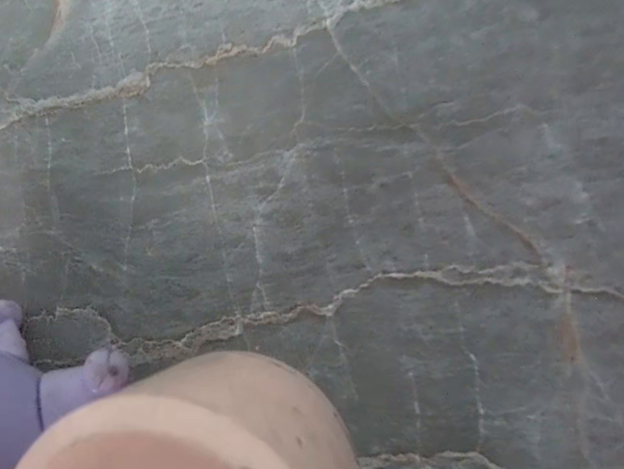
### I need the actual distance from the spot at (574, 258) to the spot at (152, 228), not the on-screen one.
Around 97 mm.

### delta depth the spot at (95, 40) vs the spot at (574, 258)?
That's about 21 mm.

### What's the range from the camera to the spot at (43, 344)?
135 mm or so.

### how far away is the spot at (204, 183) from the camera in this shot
141 mm, roughly.

